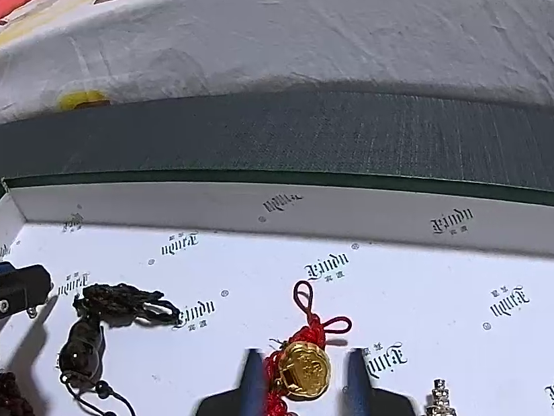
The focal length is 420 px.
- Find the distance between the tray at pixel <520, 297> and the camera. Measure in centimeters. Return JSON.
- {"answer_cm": 15}
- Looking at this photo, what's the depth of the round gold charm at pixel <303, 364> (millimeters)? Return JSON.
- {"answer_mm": 134}
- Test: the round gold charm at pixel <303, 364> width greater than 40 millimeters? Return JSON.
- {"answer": false}
